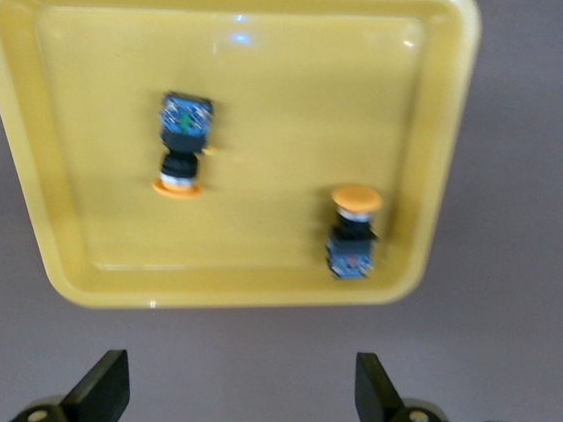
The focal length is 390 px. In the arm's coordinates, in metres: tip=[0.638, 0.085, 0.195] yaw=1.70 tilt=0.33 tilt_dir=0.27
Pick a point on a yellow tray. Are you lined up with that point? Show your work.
Yellow tray: at (334, 79)
Where the gripper would land: (246, 194)
Error right in the picture ≈ 0.073 m
Error up in the picture ≈ 0.094 m
Picture right, in the arm's axes = (cos(yaw), sin(yaw)) = (cos(1.70), sin(1.70)) = (-0.129, 0.992)
Picture up, in the arm's axes = (-sin(yaw), cos(yaw)) = (-0.992, -0.129)
Move = error right · picture right + error up · picture up = 0.073 · (-0.129, 0.992) + 0.094 · (-0.992, -0.129) = (-0.103, 0.060) m
New position = tip + move = (0.638, 0.085) + (-0.103, 0.060) = (0.535, 0.145) m
Length of the move = √((-0.103)² + 0.060²) = 0.119 m
Lined up (within 0.02 m)? 0.119 ≥ 0.02, so no
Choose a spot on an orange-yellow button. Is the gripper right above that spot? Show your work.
Orange-yellow button: at (359, 199)
Where the gripper would land: (246, 194)
Error right in the picture ≈ 0.096 m
Error up in the picture ≈ 0.001 m
Picture right, in the arm's axes = (cos(yaw), sin(yaw)) = (cos(1.70), sin(1.70)) = (-0.129, 0.992)
Picture up, in the arm's axes = (-sin(yaw), cos(yaw)) = (-0.992, -0.129)
Move = error right · picture right + error up · picture up = 0.096 · (-0.129, 0.992) + 0.001 · (-0.992, -0.129) = (-0.013, 0.095) m
New position = tip + move = (0.638, 0.085) + (-0.013, 0.095) = (0.625, 0.180) m
Length of the move = √((-0.013)² + 0.095²) = 0.096 m
Lined up (within 0.02 m)? 0.096 ≥ 0.02, so no
